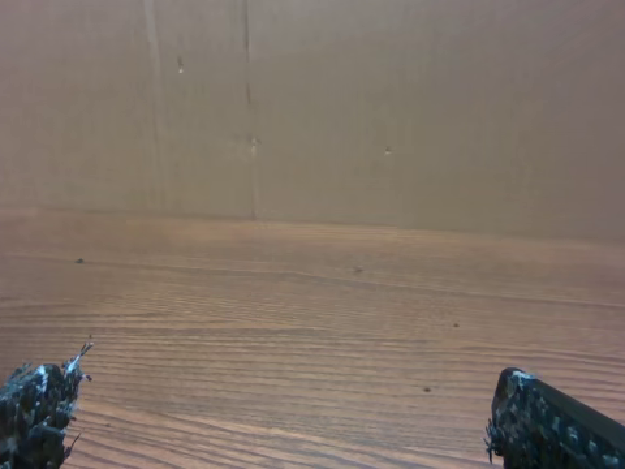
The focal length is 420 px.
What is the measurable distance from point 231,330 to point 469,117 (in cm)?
40.3

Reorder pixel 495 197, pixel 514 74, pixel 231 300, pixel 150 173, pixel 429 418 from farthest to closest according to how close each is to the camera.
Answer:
pixel 150 173 → pixel 495 197 → pixel 514 74 → pixel 231 300 → pixel 429 418

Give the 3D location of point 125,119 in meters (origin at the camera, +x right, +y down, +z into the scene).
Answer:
(-0.284, -0.175, 0.623)

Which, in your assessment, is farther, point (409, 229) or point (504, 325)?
point (409, 229)

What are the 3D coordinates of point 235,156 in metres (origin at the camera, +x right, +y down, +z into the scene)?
(-0.116, -0.115, 0.622)

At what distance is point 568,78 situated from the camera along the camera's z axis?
52.5 centimetres

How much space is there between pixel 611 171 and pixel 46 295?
2.319ft

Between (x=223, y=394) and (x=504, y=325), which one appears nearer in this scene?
(x=223, y=394)

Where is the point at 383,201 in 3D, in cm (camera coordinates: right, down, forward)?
(10.1, -4.8, 61.6)

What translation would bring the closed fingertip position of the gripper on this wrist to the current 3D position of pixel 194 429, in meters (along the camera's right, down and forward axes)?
(-0.081, 0.108, 0.210)

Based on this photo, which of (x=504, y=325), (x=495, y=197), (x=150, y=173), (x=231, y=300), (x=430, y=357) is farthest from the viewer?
(x=150, y=173)

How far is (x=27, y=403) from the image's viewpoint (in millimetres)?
73

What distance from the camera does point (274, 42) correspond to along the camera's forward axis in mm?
555

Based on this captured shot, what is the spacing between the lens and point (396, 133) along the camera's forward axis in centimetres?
57.8

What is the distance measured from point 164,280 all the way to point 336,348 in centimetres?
22.6

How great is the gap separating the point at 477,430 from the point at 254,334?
0.665ft

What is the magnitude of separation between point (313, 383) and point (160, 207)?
1.441 ft

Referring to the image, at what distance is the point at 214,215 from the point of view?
2.180 ft

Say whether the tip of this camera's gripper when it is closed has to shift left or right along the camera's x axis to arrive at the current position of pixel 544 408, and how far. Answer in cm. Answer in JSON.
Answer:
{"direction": "right", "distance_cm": 4.8}

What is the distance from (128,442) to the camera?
29.3cm

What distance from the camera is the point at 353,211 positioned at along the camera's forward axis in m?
0.629

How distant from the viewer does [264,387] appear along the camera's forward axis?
0.343 m

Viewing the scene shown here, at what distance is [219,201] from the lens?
2.141 feet

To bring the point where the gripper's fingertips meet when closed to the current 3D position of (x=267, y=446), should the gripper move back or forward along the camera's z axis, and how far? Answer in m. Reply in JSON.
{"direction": "forward", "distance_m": 0.198}

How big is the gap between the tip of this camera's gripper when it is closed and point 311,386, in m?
0.264

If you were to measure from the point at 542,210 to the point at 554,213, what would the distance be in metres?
0.016

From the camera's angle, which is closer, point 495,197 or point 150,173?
point 495,197
